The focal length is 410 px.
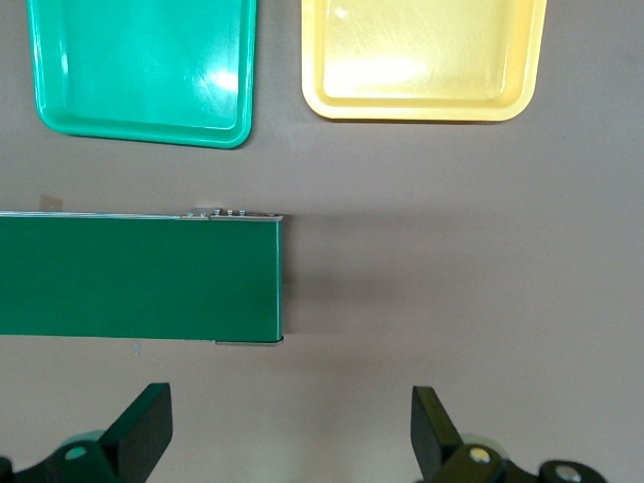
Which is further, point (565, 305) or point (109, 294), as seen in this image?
point (565, 305)

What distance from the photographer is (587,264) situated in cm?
54.1

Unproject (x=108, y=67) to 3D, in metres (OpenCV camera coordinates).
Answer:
(-0.255, -0.209, 0.490)

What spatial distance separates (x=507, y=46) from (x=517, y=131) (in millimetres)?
99

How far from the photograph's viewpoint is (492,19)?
1.548ft

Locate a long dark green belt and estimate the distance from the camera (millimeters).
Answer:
(130, 275), 479 millimeters

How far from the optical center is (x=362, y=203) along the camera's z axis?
52.5 cm

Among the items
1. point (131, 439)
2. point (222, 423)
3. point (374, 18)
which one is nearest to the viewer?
point (131, 439)

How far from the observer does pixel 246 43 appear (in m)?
0.468

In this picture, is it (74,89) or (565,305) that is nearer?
(74,89)

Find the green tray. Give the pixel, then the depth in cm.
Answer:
[140, 66], 48.9 cm

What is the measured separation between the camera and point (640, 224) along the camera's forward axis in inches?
20.77

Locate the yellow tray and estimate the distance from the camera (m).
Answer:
(421, 55), 0.482 m

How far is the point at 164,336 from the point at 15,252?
0.196 m

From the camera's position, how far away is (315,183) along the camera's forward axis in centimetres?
52.0

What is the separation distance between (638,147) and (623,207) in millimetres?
74

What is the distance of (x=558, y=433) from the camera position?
23.76 inches

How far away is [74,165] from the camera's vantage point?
518mm

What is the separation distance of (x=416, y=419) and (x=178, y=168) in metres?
0.460

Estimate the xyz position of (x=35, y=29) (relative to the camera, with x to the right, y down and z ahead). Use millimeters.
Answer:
(-323, -240, 463)
